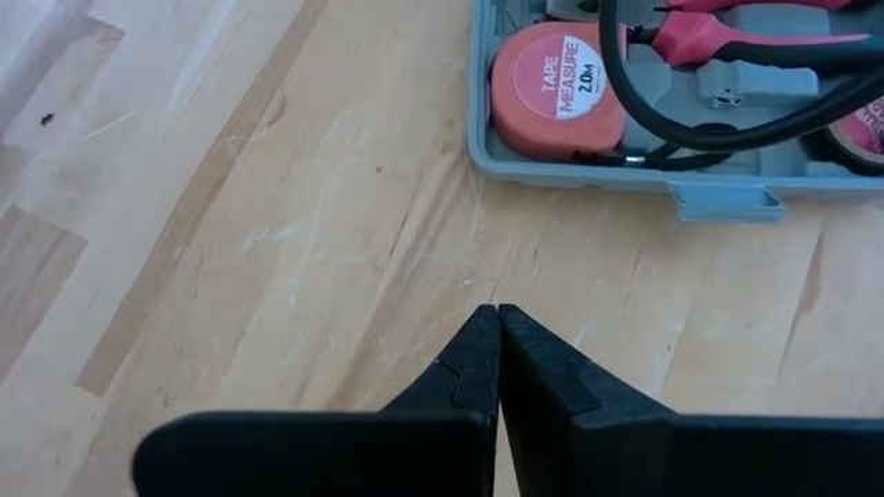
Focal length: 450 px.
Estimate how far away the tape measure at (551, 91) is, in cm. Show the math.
Actual size ≈ 5.3 cm
Endpoints: (491, 101), (607, 83)
Size in the image = √((607 - 491)² + (101 - 83)²) = 117 px
Depth = focal length · actual size / size in the image = 450 · 5.3 / 117 = 20.4 cm
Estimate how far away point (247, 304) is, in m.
0.204
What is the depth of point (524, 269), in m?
0.206
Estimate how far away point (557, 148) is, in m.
0.197
